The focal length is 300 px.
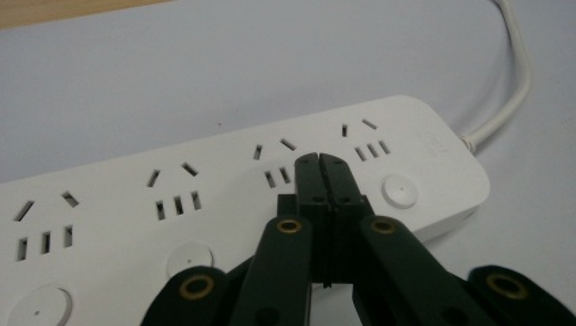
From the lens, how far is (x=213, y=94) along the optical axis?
7.30 inches

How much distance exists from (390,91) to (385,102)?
0.06 m

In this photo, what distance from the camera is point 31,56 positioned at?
18.9cm

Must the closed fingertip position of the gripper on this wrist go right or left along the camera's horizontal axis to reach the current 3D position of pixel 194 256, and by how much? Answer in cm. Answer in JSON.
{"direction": "left", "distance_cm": 4.0}

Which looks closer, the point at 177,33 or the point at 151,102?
the point at 151,102

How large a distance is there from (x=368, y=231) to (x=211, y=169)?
0.231 feet

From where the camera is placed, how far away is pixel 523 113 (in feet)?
0.67

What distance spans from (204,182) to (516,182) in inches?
6.86

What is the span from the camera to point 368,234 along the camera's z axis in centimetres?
6.9

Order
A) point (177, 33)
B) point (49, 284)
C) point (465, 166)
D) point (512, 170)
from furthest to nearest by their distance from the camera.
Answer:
point (177, 33)
point (512, 170)
point (465, 166)
point (49, 284)

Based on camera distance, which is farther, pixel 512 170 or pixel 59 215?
pixel 512 170

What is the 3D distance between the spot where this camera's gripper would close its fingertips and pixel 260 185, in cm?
2.1

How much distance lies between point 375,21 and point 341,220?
0.759ft

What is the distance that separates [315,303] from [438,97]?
164mm

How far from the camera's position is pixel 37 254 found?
0.307 feet

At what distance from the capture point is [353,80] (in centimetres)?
20.6

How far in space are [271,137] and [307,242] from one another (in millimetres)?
70

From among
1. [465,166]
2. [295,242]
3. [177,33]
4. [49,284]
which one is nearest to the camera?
[295,242]

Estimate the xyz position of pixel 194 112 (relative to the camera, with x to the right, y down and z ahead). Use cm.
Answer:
(-5.6, -3.1, 17.6)

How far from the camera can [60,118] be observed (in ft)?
0.54

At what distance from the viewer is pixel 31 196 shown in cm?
10.4

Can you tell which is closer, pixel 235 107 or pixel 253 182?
pixel 253 182

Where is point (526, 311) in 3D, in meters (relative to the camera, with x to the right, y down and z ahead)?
(0.041, 0.026, 0.051)

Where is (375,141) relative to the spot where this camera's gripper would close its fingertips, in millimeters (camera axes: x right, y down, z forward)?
(30, -17, 21)

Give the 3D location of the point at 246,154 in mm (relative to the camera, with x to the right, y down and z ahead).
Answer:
(-17, -4, 124)

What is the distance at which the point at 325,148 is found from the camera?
13.0cm

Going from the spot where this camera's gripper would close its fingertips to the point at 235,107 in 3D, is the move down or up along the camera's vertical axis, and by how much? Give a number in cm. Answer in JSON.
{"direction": "up", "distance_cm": 4.1}
